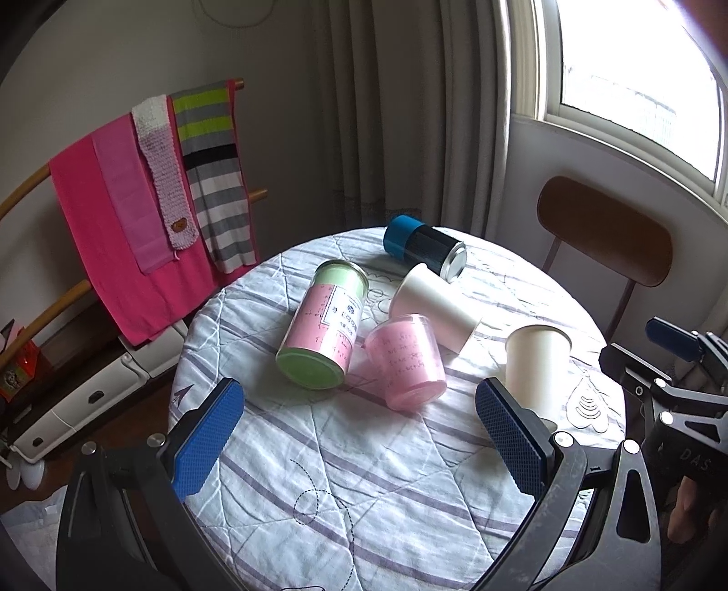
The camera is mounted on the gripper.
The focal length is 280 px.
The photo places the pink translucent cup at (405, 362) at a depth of 22.7cm.
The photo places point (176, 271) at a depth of 86.8cm.
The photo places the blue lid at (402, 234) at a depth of 38.7cm.
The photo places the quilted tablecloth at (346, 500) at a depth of 18.4cm.
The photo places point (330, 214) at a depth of 152.8cm.
